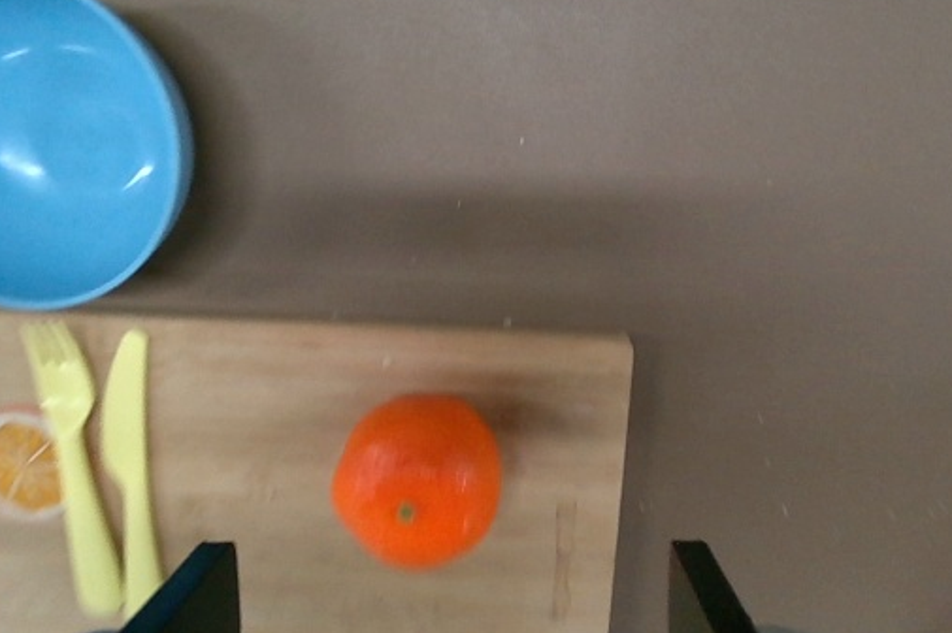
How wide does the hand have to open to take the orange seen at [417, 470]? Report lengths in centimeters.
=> 7.1
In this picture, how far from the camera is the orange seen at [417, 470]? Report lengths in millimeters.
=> 299
